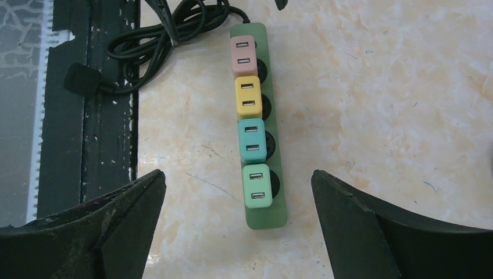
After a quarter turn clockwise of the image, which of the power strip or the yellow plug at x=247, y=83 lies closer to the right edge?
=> the yellow plug
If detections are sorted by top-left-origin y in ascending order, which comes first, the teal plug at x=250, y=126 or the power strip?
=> the teal plug
